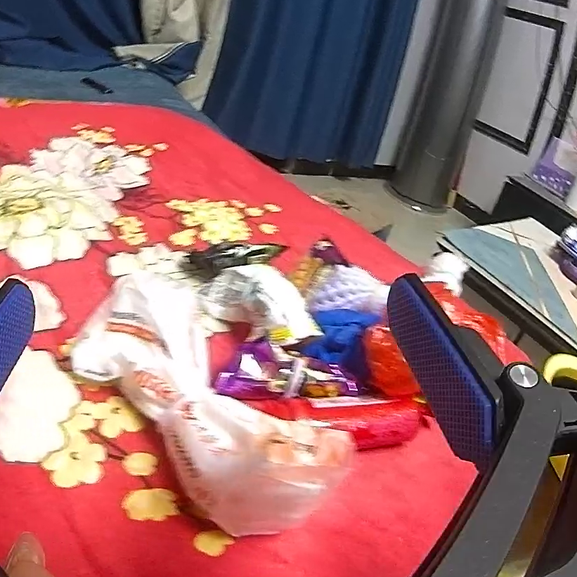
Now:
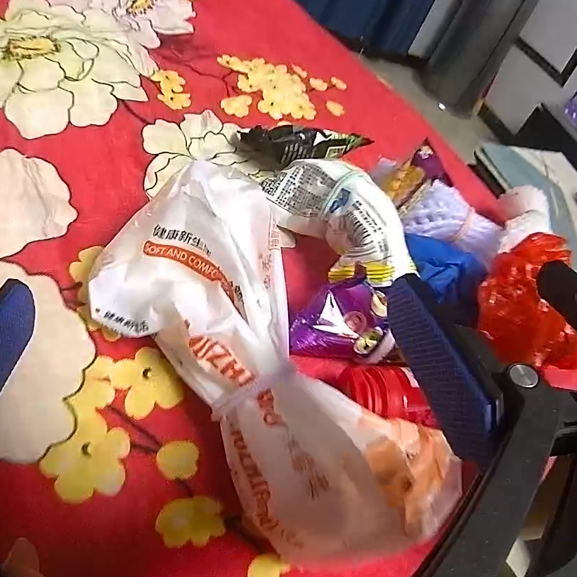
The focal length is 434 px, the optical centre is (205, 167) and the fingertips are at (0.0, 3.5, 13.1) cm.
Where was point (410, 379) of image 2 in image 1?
[315, 403]
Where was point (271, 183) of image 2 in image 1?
[207, 289]
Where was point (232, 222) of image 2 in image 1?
[159, 304]
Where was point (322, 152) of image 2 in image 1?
[245, 261]
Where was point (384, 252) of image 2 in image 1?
[285, 320]
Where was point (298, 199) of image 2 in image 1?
[226, 296]
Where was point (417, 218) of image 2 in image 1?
[329, 297]
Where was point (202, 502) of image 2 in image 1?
[159, 492]
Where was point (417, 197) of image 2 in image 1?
[322, 280]
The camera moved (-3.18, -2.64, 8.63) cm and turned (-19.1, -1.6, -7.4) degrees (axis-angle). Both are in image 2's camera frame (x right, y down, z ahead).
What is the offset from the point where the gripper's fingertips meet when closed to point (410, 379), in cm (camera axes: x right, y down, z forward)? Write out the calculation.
Match in image 1: (315, 403)
Lens distortion: significant, but it mostly cancels in the depth
Corrected for the turn = (315, 403) rotated by (19.1, 1.6, 7.4) degrees = (295, 251)
Shift in y = 251 - 379 = -128 px
Pixels from centre = 251 - 167 = 84 px
Depth = (focal length × move down - pixels from centre × move ahead) / shift = (434 × (-2.64) - 84 × 8.63) / (-128) = (-1145.76 - 724.92) / (-128) = -1870.68 / (-128) = 14.6 cm
Right of the camera ≈ 8.2 cm
Down from the camera ≈ 8.5 cm
From the fingertips = (right, down, depth) - fingertips = (8.2, 8.5, 14.6) - (0.0, 3.5, 13.1) = (8.2, 5.0, 1.5) cm
Between the fingers? no
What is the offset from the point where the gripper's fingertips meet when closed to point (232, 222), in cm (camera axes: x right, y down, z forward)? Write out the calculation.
Match in image 1: (159, 304)
Lens distortion: too large to triangulate
Depth by eye ≈ 14.7 cm
Right of the camera = (x - centre x) × depth / focal length = (232 - 205) × 14.7 / 434 = 0.9 cm
Down from the camera = (y - centre y) × depth / focal length = (222 - 167) × 14.7 / 434 = 1.9 cm
From the fingertips = (right, down, depth) - fingertips = (0.9, 1.9, 14.7) - (0.0, 3.5, 13.1) = (0.9, -1.6, 1.6) cm
Between the fingers? no
